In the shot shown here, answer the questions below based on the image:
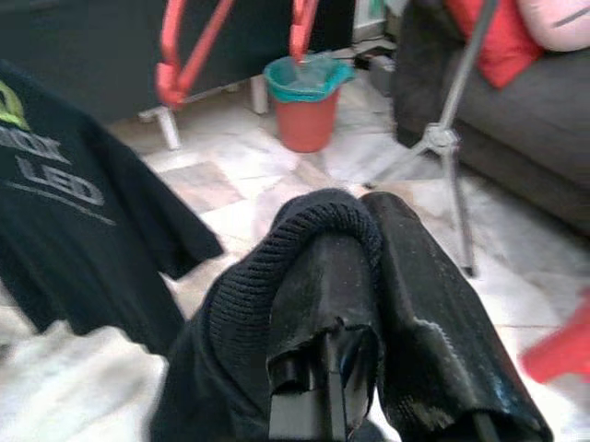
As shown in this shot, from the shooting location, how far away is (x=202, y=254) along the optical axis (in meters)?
0.46

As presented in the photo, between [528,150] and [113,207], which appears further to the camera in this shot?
[528,150]

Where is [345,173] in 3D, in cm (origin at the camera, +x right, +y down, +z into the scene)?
(17.2, -14.7, 127.5)

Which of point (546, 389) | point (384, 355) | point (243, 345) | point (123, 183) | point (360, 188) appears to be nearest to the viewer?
point (384, 355)

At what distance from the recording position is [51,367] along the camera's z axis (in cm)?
82.9

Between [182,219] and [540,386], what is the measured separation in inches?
33.40

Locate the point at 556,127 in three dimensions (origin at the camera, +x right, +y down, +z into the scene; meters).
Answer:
(0.616, -0.210, 0.873)

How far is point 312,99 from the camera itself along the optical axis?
1.16m

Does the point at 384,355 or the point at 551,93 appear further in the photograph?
the point at 551,93

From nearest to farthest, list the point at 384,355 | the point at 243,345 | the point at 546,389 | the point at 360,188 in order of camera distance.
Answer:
the point at 384,355 < the point at 243,345 < the point at 546,389 < the point at 360,188

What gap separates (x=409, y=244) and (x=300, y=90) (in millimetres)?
1146

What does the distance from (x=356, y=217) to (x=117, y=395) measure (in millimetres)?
900

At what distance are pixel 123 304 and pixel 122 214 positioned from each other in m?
0.19

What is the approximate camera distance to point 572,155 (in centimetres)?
87.2

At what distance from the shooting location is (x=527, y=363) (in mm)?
807

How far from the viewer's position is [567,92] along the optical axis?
84.2 cm

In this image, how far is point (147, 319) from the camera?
0.52 m

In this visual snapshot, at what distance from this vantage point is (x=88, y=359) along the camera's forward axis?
0.84m

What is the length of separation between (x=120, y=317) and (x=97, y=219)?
0.742 feet

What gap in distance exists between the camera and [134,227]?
0.42 meters

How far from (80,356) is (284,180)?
0.75 m

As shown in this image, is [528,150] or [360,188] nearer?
[528,150]

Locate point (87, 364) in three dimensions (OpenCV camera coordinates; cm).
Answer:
(-46.7, 33.3, 83.2)
